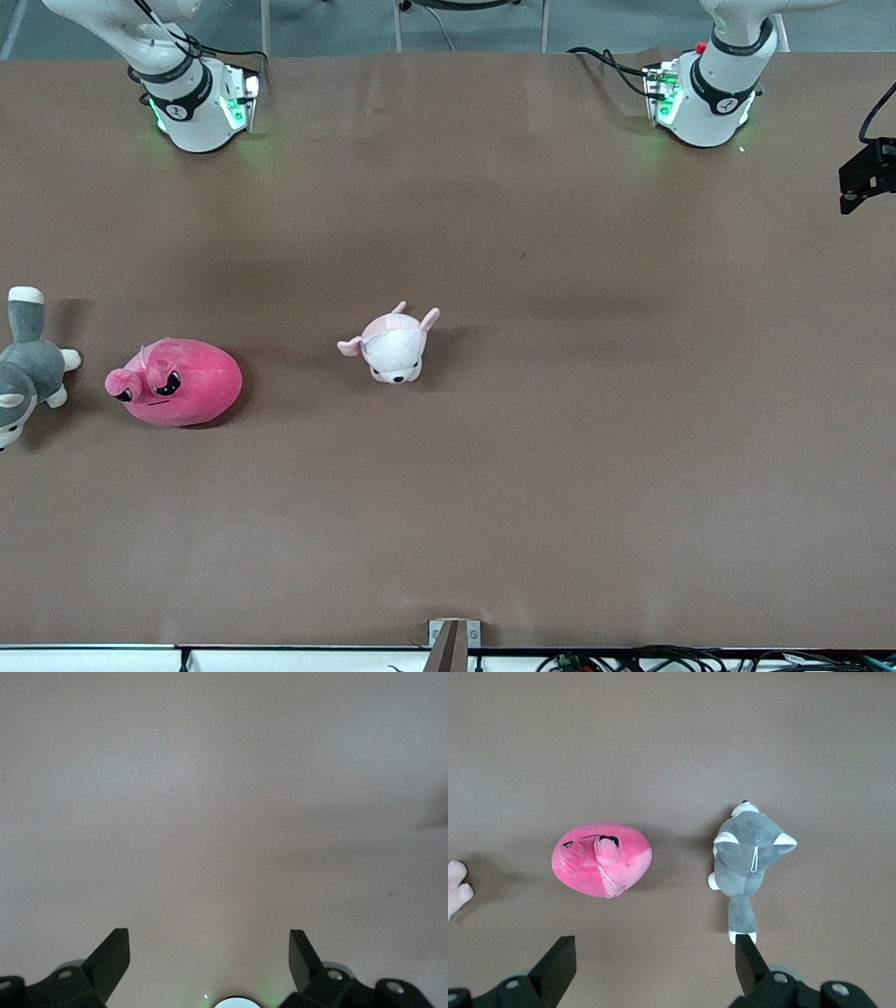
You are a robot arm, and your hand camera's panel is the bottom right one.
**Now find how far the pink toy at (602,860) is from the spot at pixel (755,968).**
Approximately 342mm.

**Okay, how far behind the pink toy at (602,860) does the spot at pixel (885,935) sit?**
202mm behind.

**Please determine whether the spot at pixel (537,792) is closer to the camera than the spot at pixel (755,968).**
no

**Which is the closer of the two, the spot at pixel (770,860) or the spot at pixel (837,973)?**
The spot at pixel (770,860) is closer.

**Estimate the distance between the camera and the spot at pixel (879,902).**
About 616mm.

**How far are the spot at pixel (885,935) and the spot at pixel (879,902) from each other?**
Around 82mm.

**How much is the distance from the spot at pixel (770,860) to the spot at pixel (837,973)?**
The distance is about 394mm.

